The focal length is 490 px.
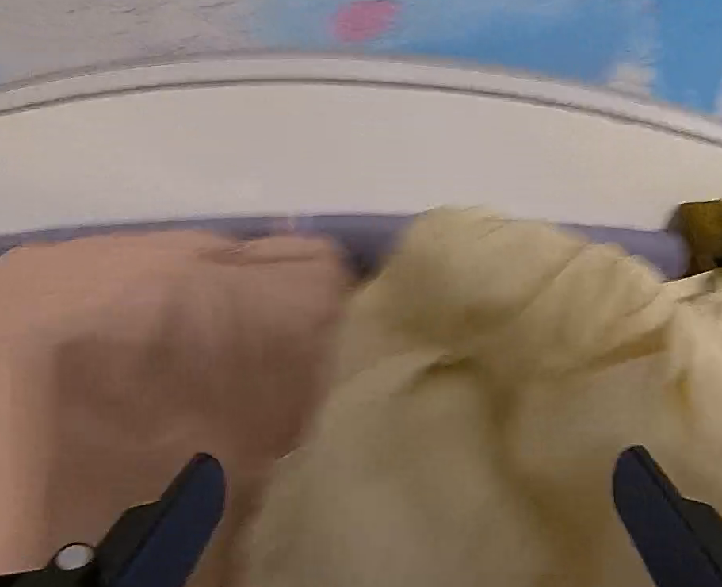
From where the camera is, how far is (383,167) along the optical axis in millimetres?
315

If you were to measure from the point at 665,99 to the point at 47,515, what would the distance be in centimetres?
44.4

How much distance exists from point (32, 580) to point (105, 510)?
0.417ft

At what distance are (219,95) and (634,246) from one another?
1.053 ft

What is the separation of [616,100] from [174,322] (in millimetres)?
315

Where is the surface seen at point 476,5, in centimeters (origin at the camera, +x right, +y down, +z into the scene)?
(6.5, -17.4, 25.2)

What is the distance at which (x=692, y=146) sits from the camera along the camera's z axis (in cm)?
30.5

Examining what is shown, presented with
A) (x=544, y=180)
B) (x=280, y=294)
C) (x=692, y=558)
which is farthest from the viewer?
(x=544, y=180)

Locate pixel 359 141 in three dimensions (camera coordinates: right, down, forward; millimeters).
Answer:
(-2, -97, 303)

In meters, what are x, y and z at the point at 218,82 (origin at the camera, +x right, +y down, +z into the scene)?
(-0.090, -0.130, 0.273)

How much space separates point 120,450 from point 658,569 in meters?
0.20

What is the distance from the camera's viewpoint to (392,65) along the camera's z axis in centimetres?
27.5

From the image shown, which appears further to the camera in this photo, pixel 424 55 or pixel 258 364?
pixel 424 55

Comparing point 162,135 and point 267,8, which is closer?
point 267,8

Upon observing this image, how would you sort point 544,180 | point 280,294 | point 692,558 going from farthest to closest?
point 544,180
point 280,294
point 692,558

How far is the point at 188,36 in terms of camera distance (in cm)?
25.2

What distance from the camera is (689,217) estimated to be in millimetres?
335

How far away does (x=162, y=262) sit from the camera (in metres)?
0.28

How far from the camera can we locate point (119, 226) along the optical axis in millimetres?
322

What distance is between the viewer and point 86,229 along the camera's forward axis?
0.32 meters

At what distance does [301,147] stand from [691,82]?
286 mm

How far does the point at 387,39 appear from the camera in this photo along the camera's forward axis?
10.41 inches
